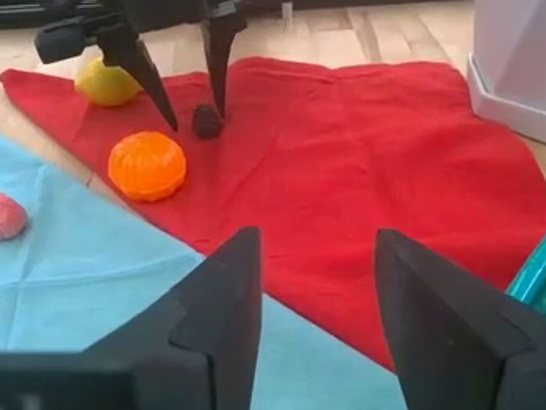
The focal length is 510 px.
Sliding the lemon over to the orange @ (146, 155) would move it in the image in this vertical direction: down.
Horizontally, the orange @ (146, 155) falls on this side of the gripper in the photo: left
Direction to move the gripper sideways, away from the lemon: right.
